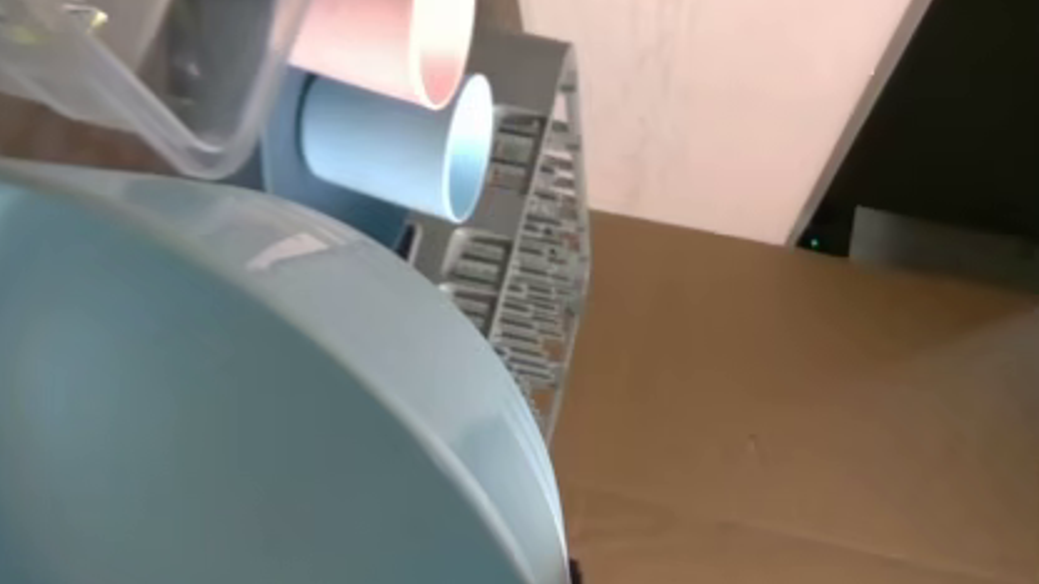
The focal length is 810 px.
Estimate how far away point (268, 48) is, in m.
0.205
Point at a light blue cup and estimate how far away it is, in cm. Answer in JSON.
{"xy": [408, 153], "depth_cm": 39.3}
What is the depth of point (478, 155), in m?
0.454
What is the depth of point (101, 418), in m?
0.141
